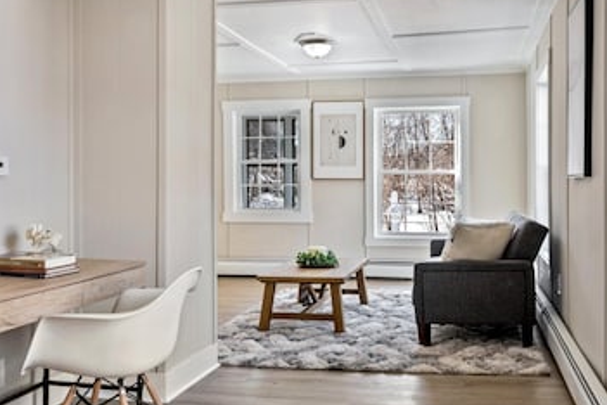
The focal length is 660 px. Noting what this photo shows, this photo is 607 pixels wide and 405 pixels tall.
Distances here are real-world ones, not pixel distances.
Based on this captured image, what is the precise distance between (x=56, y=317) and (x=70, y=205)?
136 centimetres

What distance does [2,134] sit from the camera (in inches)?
122

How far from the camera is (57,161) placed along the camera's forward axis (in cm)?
350

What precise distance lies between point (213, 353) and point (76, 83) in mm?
1707

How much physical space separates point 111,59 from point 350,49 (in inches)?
133

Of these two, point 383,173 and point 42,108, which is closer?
point 42,108

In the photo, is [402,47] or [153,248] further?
[402,47]

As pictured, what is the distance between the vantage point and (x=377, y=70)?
25.1 ft

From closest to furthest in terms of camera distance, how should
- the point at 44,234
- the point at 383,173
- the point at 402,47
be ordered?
the point at 44,234, the point at 402,47, the point at 383,173

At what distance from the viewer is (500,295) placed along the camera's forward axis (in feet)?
14.4

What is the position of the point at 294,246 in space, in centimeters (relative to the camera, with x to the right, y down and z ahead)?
(-10, 55, 816)

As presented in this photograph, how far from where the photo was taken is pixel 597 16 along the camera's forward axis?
9.73 ft

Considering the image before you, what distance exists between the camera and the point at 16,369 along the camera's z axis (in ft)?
10.4

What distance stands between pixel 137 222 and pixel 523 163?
520cm

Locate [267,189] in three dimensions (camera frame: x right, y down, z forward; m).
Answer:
(-0.44, -0.15, 8.34)

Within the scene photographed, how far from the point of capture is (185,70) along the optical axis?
12.3 feet

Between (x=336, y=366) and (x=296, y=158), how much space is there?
447cm

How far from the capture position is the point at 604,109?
109 inches

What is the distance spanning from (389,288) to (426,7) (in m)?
3.17

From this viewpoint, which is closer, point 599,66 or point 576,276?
point 599,66

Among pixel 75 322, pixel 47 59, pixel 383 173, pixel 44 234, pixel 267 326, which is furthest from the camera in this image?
pixel 383 173

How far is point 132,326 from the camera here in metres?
2.37

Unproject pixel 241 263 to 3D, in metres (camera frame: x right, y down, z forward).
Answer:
(-0.76, 0.77, 8.28)
